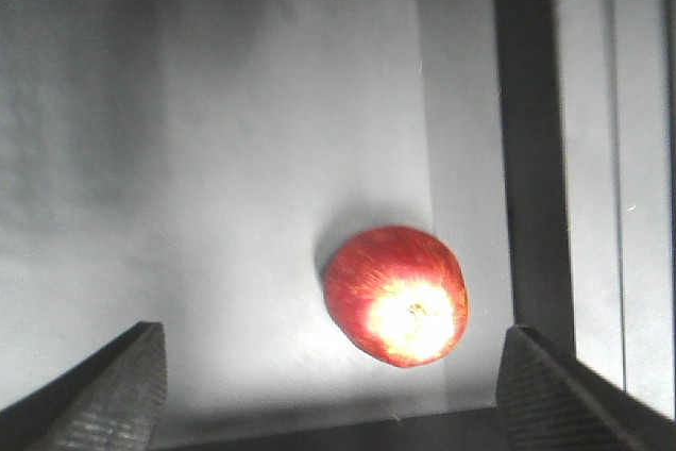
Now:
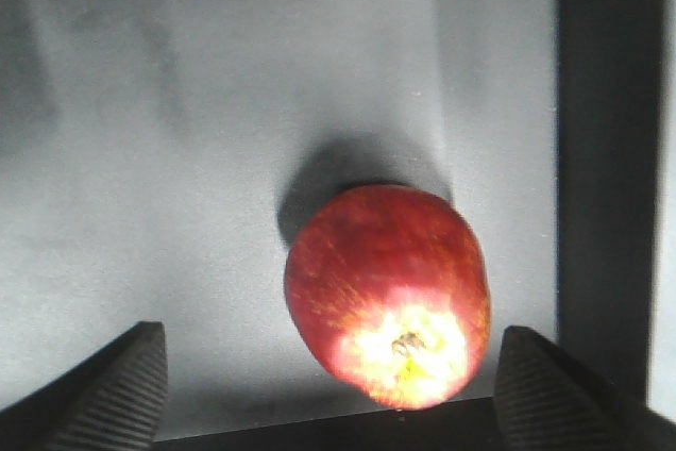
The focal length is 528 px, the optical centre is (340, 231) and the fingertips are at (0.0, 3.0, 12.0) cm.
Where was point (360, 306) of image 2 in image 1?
[385, 283]
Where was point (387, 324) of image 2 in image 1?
[402, 296]
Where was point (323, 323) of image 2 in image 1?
[359, 298]
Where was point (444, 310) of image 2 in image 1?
[438, 287]
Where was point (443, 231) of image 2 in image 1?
[435, 246]
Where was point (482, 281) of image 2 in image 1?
[461, 276]
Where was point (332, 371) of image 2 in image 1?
[363, 333]
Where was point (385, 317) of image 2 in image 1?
[401, 290]
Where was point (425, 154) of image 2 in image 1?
[418, 214]
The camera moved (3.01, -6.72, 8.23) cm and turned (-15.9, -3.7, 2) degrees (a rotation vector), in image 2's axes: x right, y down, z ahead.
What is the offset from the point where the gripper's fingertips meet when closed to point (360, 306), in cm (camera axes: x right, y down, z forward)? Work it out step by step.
Same point in image 1: (385, 283)
Lens distortion: small
Without the rotation = (385, 283) rotated by (15.9, 3.7, -2) degrees = (420, 133)
Parallax in y = 133 - 306 = -173 px
Pixels from centre = 133 - 231 = -98 px
Depth = (focal length × move down - pixels from centre × move ahead) / parallax = (528 × (-6.72) - (-98) × 8.23) / (-173) = (-3548.16 - (-806.54)) / (-173) = -2741.62 / (-173) = 15.8 cm
Right of the camera = (x - centre x) × depth / focal length = (360 - 340) × 15.8 / 528 = 0.6 cm
Down from the camera = (y - centre y) × depth / focal length = (306 - 231) × 15.8 / 528 = 2.2 cm
Offset = (right, down, depth) - fingertips = (0.6, 2.2, 15.8) - (0.0, 3.0, 12.0) = (0.6, -0.8, 3.8) cm
Is that point where the fingertips would close? no
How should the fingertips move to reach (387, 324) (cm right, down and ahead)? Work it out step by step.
Same point in image 1: (402, 296)
Lens distortion: small
Without the rotation = (402, 296) rotated by (15.9, 3.7, -2) degrees = (437, 146)
Parallax in y = 146 - 324 = -178 px
Pixels from centre = 146 - 231 = -85 px
Depth = (focal length × move down - pixels from centre × move ahead) / parallax = (528 × (-6.72) - (-85) × 8.23) / (-178) = (-3548.16 - (-699.55)) / (-178) = -2848.61 / (-178) = 16.0 cm
Right of the camera = (x - centre x) × depth / focal length = (387 - 340) × 16.0 / 528 = 1.4 cm
Down from the camera = (y - centre y) × depth / focal length = (324 - 231) × 16.0 / 528 = 2.8 cm
Offset = (right, down, depth) - fingertips = (1.4, 2.8, 16.0) - (0.0, 3.0, 12.0) = (1.4, -0.2, 4.0) cm
Is that point where the fingertips would close? no
